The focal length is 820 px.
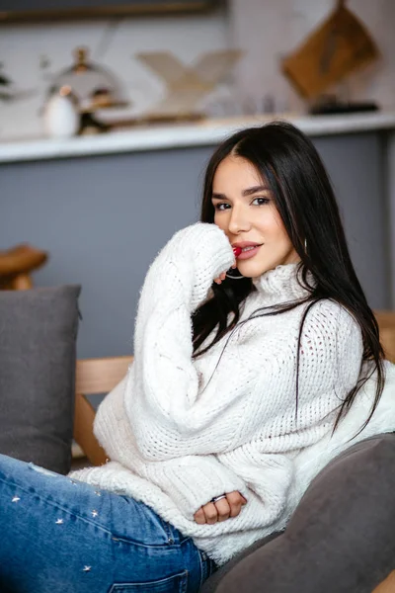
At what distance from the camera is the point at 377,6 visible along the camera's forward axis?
140 inches

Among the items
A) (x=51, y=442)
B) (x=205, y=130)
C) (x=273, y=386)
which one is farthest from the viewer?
(x=205, y=130)

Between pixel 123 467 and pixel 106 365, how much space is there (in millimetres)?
439

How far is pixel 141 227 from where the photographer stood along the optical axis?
292cm

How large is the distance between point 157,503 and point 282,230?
52cm

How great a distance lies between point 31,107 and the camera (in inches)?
159

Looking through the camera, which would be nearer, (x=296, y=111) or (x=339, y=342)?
(x=339, y=342)

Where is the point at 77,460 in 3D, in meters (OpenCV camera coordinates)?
(-0.29, 0.39, 1.97)

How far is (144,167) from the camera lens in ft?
9.45

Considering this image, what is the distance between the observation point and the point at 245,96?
4.00m

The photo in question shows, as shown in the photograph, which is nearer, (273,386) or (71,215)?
(273,386)

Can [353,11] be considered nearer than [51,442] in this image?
No

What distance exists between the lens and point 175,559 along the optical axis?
4.05ft

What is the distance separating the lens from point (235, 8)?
13.0 feet

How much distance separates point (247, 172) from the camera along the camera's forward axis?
147 cm

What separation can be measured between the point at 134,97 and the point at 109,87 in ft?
1.50

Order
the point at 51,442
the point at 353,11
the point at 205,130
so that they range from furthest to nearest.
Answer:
the point at 353,11 > the point at 205,130 > the point at 51,442

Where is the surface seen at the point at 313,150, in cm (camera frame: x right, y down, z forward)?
(21, -27, 150)

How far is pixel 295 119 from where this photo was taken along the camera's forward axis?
9.73 feet

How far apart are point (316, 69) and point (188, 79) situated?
0.74 meters

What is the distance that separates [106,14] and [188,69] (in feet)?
1.56

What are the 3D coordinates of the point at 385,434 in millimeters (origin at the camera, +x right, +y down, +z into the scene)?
(284, 208, 1244)

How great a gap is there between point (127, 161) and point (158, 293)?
1606 mm
